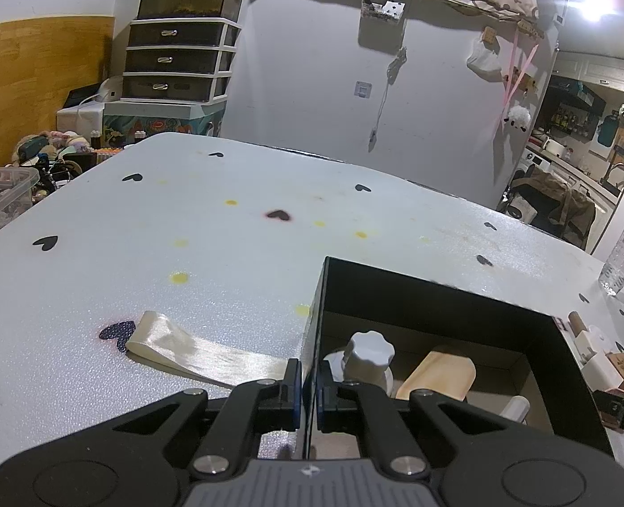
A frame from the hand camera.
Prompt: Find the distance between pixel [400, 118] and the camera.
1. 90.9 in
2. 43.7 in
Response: 2

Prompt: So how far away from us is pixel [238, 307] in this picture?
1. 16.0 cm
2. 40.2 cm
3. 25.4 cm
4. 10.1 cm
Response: 3

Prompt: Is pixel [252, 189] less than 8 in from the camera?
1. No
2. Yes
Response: 1

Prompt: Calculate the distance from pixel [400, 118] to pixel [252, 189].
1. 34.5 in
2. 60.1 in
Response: 1

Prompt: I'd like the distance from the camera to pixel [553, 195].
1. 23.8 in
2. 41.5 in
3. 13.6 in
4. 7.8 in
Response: 2

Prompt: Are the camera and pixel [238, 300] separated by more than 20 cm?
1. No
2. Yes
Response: 2

